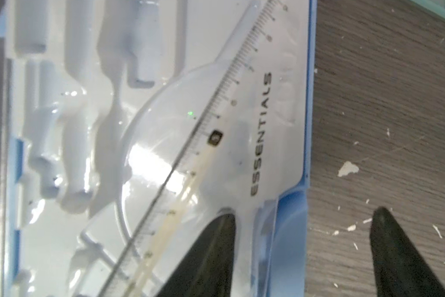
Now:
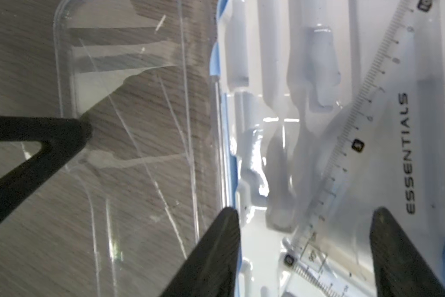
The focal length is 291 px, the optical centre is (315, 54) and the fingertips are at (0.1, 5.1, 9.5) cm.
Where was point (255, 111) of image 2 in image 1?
[54, 85]
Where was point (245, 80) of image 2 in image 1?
[42, 47]
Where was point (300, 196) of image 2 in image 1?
[107, 182]
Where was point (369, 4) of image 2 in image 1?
out of view
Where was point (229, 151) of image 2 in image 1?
[13, 132]
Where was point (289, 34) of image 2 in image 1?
out of view
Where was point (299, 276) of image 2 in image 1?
[100, 272]
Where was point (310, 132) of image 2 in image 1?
[125, 109]
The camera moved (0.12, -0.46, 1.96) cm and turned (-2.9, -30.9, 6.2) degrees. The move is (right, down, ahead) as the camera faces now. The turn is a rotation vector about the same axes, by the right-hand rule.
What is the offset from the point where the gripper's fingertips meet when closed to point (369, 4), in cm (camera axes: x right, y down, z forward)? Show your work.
Same point in image 1: out of view, so can't triangulate
Estimated depth ≈ 9.6 cm
Right of the camera ≈ 1.8 cm
Down from the camera ≈ -1.5 cm
From the fingertips = (right, down, depth) − fingertips = (1.8, -1.5, 9.6) − (0.1, 5.1, 9.5) = (1.7, -6.6, 0.1) cm
Would closing now pinch that exact spot? no
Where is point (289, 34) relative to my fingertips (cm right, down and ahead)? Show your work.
Same point in image 1: out of view, so can't triangulate
Estimated depth ≈ 10.4 cm
Right of the camera = (x − centre x) × depth ÷ focal length = (289 − 315) × 10.4 ÷ 291 = -0.9 cm
Down from the camera = (y − centre y) × depth ÷ focal length = (34 − 54) × 10.4 ÷ 291 = -0.7 cm
From the fingertips = (right, down, depth) − fingertips = (-0.9, -0.7, 10.4) − (0.1, 5.1, 9.5) = (-1.0, -5.8, 0.9) cm
Would closing now pinch that exact spot? no
